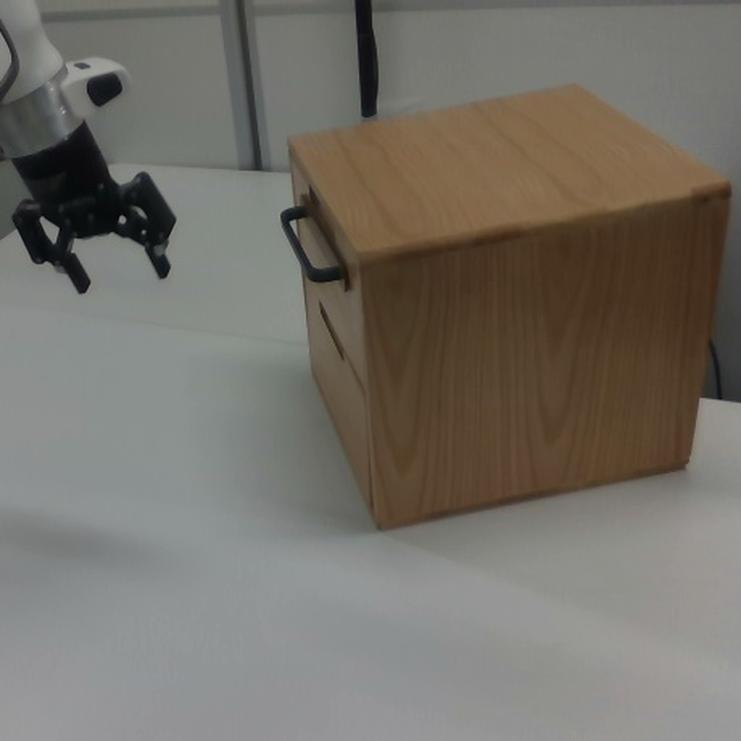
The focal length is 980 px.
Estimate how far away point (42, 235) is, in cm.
95.7
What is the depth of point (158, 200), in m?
0.895
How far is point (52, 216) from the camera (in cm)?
91.4
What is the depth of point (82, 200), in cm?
89.3
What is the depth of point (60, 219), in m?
0.914
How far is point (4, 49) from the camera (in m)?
0.749
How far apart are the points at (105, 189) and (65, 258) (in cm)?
9.7
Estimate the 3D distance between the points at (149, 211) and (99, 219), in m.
0.048
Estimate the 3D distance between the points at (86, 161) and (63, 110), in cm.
5.2
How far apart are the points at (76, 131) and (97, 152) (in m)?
0.025
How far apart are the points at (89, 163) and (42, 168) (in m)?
0.042
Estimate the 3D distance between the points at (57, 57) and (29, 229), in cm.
17.4
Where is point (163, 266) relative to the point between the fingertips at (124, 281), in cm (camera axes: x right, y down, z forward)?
4.0, -1.0, -3.3
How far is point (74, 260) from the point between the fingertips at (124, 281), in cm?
5.4
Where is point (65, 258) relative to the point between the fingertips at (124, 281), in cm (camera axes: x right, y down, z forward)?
-5.6, -2.0, -1.8
